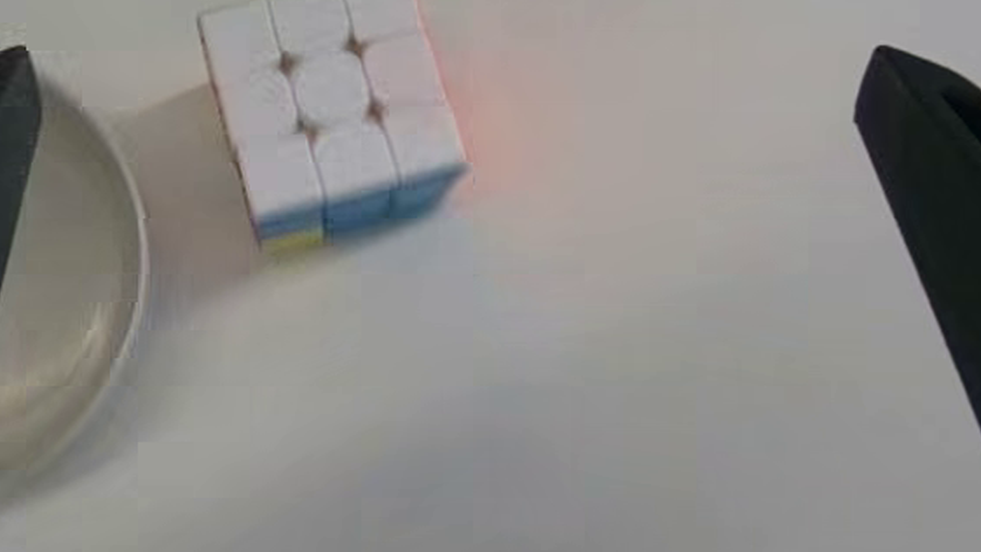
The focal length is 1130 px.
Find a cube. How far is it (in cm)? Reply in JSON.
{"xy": [341, 131], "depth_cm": 28.7}
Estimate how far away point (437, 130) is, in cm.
28.9
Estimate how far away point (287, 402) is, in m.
0.33
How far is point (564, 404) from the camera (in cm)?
32.8
